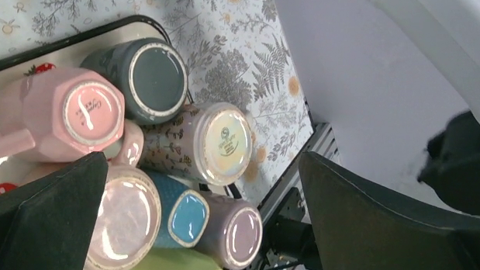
Plotting raw top-origin pixel (x, y) centers on a standard y-up chart, which point sits nearer the chart's top, the dark mug near [140, 65] or the blue mug near [186, 209]?
Answer: the blue mug
If a gradient fades the image to black at its top edge, which of the dark mug near [140, 65] or the blue mug near [186, 209] would be dimmed more?
Answer: the dark mug
Suppose the robot picks up the dark mug near [140, 65], then the pink mug near [58, 109]. Which way does its hand move between the picks, left or right?
Answer: left
If the picture were rotated 90 degrees to the left, would the pink mug near [58, 109] sit below or above the blue mug near [186, 209]?
Answer: below
